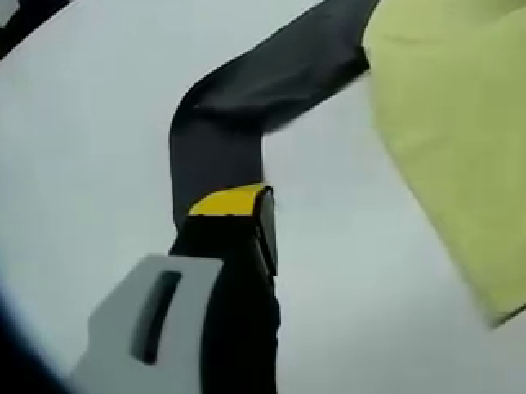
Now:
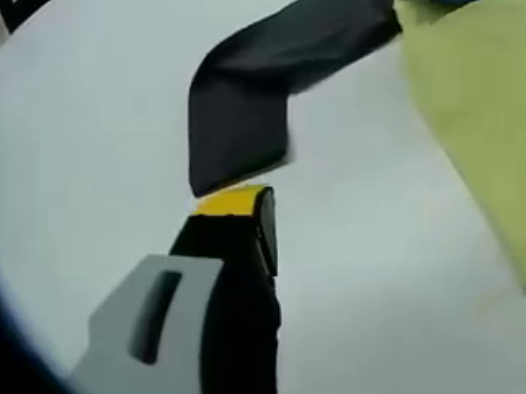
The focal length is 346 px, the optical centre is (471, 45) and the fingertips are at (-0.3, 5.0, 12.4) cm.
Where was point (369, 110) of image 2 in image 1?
[338, 151]
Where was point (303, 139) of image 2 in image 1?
[278, 182]
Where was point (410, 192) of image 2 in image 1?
[379, 231]
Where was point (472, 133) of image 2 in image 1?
[439, 170]
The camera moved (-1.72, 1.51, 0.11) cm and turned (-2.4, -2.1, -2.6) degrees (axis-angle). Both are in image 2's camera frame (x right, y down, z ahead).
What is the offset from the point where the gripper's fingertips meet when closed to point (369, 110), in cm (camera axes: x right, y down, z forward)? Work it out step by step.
Same point in image 1: (338, 151)
Lens distortion: too large to triangulate
Depth by eye ~ 23.1 cm
Right of the camera ~ -7.1 cm
Down from the camera ~ 4.5 cm
Offset = (right, down, depth) - fingertips = (-7.1, 4.5, 23.1) - (-0.3, 5.0, 12.4) = (-6.8, -0.5, 10.7) cm
Would closing now pinch that exact spot? no
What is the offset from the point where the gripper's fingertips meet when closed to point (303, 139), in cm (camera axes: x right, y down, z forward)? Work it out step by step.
Same point in image 1: (278, 182)
Lens distortion: too large to triangulate
Depth by eye ~ 20.8 cm
Right of the camera ~ -11.4 cm
Down from the camera ~ 6.4 cm
Offset = (right, down, depth) - fingertips = (-11.4, 6.4, 20.8) - (-0.3, 5.0, 12.4) = (-11.1, 1.4, 8.4) cm
Would closing now pinch that exact spot? no
